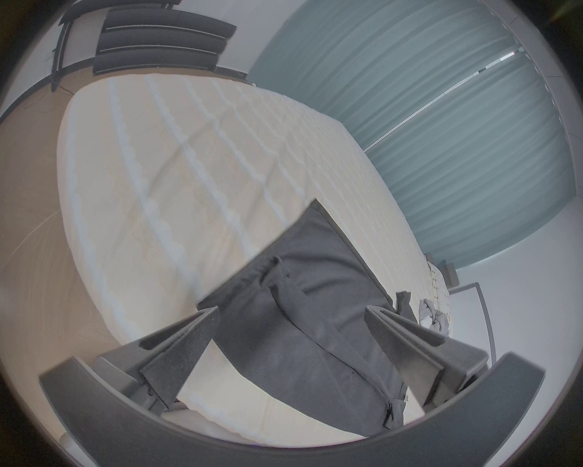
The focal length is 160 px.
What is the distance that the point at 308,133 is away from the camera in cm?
47.2

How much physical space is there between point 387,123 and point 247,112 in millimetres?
1363

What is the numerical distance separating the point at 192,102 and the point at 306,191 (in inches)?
11.30

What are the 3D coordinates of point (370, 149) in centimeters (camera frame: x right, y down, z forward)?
(73.4, -76.9, 124.5)

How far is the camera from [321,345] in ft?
0.59

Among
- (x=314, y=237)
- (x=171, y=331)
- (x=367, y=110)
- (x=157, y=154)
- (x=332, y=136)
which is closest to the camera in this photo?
(x=171, y=331)

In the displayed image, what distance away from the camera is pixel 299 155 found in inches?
14.06

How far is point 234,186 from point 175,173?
78 mm

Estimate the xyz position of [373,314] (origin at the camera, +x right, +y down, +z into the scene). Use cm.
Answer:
(4.9, 4.8, 8.0)

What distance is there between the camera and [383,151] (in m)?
1.19

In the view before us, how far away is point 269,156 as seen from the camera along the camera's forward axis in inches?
11.11

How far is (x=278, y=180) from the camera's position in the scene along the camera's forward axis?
0.883 ft

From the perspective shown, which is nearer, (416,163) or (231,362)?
(231,362)

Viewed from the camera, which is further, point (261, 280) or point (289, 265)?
point (289, 265)

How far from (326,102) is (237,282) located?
1.72 meters

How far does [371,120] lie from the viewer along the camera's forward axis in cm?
110.7

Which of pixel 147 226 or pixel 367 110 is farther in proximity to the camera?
pixel 367 110

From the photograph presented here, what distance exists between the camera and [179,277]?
12.3 centimetres

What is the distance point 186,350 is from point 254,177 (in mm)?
229

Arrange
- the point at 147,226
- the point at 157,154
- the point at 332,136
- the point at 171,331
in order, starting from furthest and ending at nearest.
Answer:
the point at 332,136 → the point at 157,154 → the point at 147,226 → the point at 171,331

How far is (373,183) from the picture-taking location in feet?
2.49

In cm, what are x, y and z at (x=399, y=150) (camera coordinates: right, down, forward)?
(95.1, -73.2, 110.9)

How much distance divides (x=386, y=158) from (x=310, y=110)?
95.6 centimetres
